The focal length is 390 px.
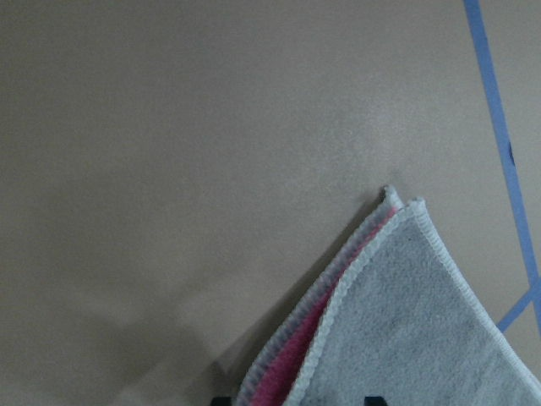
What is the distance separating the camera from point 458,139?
0.195 m

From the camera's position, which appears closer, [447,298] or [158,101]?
[158,101]

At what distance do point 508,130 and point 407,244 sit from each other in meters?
0.092

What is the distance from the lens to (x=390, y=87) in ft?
0.561

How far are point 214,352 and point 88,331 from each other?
0.048 meters

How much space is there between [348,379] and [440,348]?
0.201ft

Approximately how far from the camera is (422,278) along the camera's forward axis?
0.626 feet

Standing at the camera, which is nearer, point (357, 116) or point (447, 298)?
point (357, 116)

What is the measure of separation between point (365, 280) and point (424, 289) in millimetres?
39

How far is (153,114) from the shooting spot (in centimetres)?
12.9

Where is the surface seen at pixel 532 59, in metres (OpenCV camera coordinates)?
(0.142, -0.078, 0.210)

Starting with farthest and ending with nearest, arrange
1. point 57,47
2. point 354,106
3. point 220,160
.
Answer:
point 354,106 > point 220,160 > point 57,47

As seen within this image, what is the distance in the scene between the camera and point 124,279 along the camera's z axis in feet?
0.441

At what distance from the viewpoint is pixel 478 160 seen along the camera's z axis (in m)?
0.204

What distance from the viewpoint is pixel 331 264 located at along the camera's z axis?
0.560 feet

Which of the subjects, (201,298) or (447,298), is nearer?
(201,298)

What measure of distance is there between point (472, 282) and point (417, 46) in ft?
0.430

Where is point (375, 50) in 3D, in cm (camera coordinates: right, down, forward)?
(4.4, -6.5, 16.4)

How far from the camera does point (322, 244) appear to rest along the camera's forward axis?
169mm

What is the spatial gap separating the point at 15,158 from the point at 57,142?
0.012m

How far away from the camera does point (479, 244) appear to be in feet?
0.710

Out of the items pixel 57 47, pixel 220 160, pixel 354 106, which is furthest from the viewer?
pixel 354 106

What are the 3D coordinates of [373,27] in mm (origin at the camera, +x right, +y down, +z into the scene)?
(42, -73, 162)
